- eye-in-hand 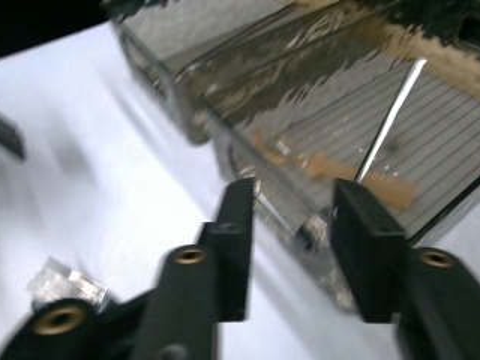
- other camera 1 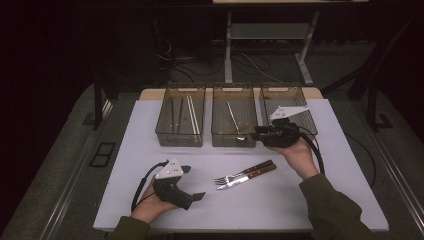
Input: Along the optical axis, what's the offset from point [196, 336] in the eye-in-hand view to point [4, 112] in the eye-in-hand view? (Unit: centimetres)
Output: Roughly 30.9 cm farther from the camera.
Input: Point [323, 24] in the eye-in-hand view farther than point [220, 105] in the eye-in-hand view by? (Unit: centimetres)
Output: Approximately 5.4 cm.
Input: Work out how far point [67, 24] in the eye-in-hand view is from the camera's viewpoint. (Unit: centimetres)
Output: It's roughly 47.1 cm from the lens.
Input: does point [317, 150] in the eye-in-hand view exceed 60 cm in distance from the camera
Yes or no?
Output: No
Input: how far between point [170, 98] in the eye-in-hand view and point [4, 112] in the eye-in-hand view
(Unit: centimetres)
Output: Roughly 20.9 cm in a straight line.
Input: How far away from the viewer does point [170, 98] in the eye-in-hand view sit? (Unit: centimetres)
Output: Approximately 27.1 cm.
